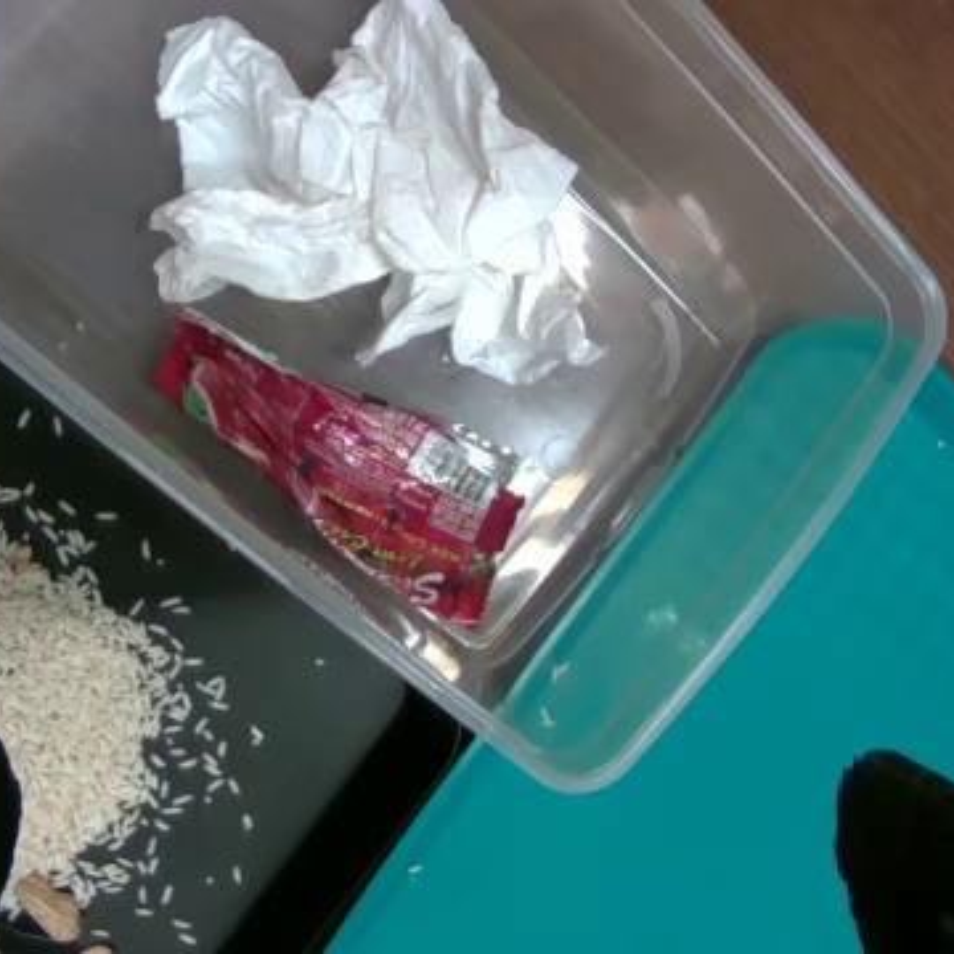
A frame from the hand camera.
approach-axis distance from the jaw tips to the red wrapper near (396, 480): 20.4 centimeters
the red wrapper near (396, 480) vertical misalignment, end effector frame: down 6.2 centimeters
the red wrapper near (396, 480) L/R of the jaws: left
